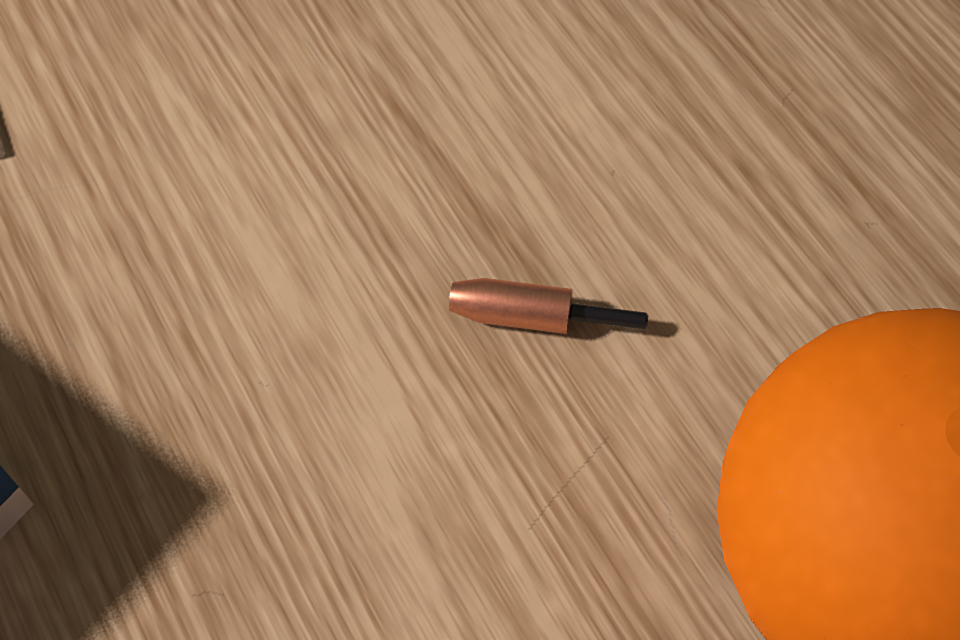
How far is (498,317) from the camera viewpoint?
1.039ft

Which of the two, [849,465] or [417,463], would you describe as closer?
[849,465]

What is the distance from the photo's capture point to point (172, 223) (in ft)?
1.118

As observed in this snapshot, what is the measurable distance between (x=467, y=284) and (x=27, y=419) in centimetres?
10.5

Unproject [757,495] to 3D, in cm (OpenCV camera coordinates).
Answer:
(4.9, 3.1, 24.6)

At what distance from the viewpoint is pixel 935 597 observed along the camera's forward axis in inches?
8.87

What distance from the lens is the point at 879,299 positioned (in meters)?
0.324

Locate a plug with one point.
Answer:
[532, 306]

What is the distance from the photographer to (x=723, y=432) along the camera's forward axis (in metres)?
0.309

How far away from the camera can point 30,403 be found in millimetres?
318

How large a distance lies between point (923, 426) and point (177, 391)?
16.8cm

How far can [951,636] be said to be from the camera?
0.226 m

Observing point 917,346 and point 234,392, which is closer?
point 917,346

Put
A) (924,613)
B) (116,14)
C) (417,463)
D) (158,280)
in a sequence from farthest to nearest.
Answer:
(116,14)
(158,280)
(417,463)
(924,613)

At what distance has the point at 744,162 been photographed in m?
0.344

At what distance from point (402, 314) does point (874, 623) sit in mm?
138

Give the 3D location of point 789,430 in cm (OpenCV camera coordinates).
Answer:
(5.4, 1.9, 24.4)

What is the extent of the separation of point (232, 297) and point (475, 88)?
8.4 cm
